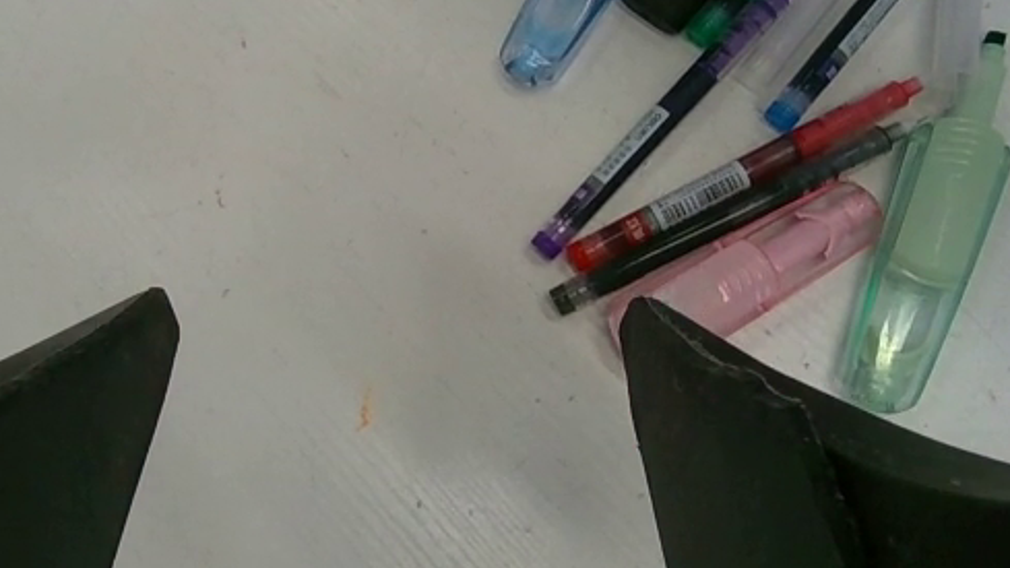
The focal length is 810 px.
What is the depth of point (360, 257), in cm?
27.0
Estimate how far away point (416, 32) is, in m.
0.278
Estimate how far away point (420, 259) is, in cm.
26.6
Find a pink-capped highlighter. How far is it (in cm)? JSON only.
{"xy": [730, 284], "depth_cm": 23.3}
